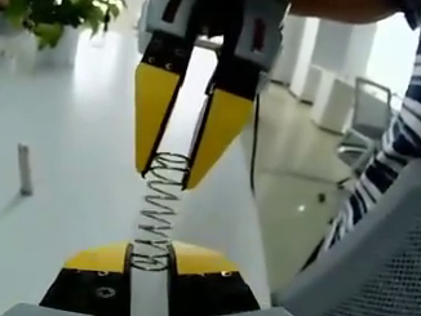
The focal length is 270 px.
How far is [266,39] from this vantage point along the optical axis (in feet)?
0.462

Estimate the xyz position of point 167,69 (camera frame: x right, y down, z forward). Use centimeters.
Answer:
(-2.0, -4.1, 12.1)

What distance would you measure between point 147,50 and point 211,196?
234mm

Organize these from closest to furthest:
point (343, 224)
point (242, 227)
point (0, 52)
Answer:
point (343, 224), point (242, 227), point (0, 52)

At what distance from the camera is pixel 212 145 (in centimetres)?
12.2

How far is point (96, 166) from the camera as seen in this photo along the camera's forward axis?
0.320 m

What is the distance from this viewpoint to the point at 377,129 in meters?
1.717

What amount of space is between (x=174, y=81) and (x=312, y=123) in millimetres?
4295

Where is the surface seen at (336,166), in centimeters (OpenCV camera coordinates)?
(139.1, 14.0, 278.1)

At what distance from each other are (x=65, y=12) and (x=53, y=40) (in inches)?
3.47

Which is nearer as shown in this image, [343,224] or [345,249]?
[345,249]

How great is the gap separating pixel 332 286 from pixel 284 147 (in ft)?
9.278

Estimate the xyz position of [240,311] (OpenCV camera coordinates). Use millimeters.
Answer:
(10, 43, 67)

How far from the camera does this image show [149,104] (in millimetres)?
116

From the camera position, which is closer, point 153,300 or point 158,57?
point 158,57

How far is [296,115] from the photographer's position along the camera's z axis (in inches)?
164.94

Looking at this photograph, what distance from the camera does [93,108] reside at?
0.477 meters

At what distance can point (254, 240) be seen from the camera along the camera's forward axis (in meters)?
0.280

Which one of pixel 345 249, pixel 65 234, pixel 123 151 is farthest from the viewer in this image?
pixel 123 151

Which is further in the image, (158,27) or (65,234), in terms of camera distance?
(65,234)

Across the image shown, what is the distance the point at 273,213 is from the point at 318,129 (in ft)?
7.899

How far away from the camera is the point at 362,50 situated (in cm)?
387.4

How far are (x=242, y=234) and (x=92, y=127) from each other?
28.7 centimetres
